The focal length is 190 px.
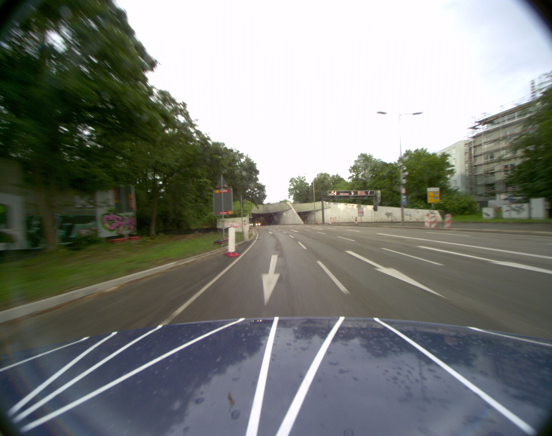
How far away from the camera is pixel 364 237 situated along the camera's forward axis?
1305 centimetres

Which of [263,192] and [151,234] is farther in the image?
[263,192]

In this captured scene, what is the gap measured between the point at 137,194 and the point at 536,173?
42096 mm

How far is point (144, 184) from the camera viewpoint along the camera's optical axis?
82.9 feet

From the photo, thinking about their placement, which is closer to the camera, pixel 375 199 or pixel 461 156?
pixel 375 199

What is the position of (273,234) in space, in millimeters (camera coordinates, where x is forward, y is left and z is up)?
(21082, 415, -1603)

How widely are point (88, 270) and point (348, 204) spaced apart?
2104 inches

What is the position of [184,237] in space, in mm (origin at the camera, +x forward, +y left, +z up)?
(17903, 8572, -1605)

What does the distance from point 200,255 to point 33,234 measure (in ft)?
36.8

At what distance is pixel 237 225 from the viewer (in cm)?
2316

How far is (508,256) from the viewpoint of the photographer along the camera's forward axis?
6.03 m

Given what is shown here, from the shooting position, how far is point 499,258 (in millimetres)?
6015

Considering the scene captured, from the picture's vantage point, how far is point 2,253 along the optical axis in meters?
7.49

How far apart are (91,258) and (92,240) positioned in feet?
16.4

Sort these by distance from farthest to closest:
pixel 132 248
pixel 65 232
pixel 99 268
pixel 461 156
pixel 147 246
1. pixel 461 156
2. pixel 65 232
3. pixel 147 246
4. pixel 132 248
5. pixel 99 268

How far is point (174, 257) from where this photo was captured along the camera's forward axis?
26.9ft

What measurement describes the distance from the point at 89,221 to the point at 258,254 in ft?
43.5

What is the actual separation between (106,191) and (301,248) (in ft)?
48.7

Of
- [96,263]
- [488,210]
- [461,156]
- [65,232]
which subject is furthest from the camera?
[461,156]

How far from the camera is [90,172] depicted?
1394 cm

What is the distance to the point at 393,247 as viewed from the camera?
29.2 ft

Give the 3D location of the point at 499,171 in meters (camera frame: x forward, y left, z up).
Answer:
(37.53, -43.02, 9.44)

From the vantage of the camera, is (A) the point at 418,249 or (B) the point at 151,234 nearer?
(A) the point at 418,249
